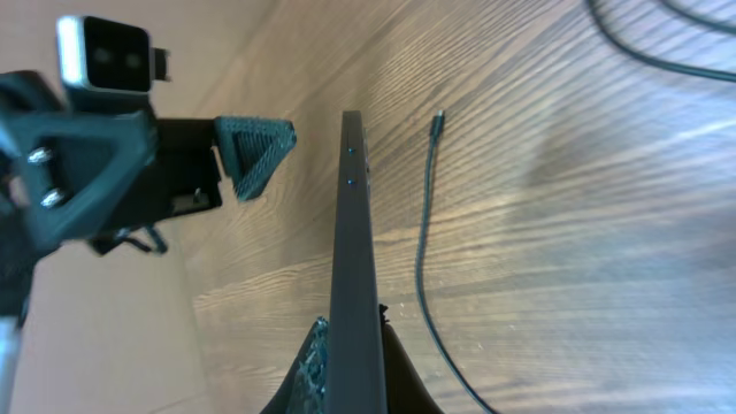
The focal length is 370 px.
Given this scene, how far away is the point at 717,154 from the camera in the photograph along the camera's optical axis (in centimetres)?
22.8

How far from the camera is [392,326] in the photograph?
44.0cm

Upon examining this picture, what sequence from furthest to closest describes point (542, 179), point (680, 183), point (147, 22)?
point (147, 22), point (542, 179), point (680, 183)

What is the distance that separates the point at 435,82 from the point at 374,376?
13.59 inches

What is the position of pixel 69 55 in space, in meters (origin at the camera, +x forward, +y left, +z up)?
(0.210, 0.168, 0.085)

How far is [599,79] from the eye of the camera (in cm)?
26.8

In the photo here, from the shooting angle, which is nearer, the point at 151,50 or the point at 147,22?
the point at 151,50

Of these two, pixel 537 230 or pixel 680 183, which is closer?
pixel 680 183

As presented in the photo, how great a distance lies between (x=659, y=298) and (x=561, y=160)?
11.7 cm

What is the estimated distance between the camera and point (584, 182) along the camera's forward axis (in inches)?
11.08

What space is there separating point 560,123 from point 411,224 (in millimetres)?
176

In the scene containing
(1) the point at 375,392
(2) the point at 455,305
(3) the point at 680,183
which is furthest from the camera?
(2) the point at 455,305

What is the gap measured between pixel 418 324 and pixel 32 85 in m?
0.391

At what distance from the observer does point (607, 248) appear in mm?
275

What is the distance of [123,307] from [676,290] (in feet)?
3.219

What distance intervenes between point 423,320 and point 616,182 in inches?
9.07

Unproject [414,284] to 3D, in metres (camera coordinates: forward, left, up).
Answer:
(0.409, -0.055, -0.087)

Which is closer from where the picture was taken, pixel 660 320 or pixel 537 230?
pixel 660 320

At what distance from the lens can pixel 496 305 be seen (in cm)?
34.3

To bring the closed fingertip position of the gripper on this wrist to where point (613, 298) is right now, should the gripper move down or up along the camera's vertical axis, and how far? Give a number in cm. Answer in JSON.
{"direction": "down", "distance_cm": 3.5}

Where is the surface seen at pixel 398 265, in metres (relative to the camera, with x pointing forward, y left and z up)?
(0.423, -0.038, -0.068)

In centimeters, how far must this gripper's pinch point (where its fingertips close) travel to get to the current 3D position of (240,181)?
21.1

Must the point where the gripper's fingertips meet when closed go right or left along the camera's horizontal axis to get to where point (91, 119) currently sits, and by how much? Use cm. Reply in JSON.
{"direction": "left", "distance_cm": 12.6}

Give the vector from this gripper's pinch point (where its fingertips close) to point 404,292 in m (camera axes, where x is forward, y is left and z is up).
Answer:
(0.327, -0.045, -0.064)

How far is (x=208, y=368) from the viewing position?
890mm

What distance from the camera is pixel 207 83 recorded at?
2.343 feet

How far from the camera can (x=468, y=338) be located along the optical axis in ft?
1.203
